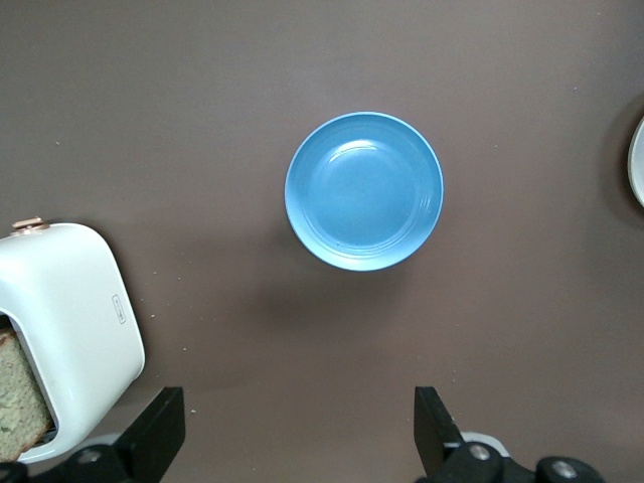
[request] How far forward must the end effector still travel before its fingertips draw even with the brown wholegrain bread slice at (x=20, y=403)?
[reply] ~19.2 centimeters
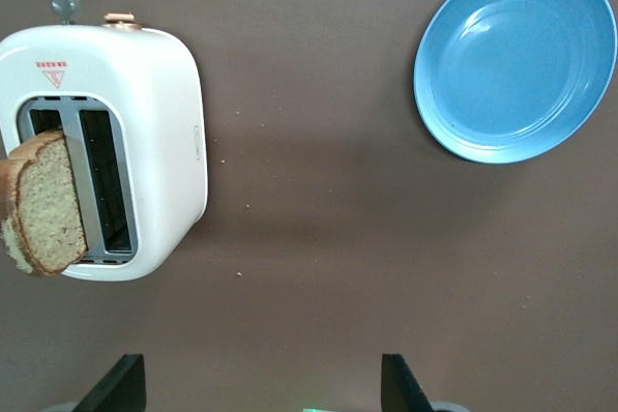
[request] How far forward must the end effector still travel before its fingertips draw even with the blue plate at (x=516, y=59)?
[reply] ~27.9 centimeters
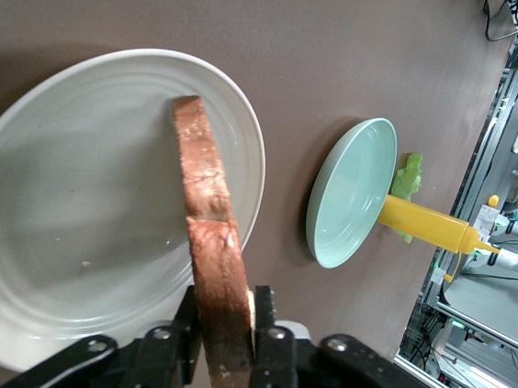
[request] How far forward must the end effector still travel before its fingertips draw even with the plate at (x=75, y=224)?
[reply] ~3.8 centimeters
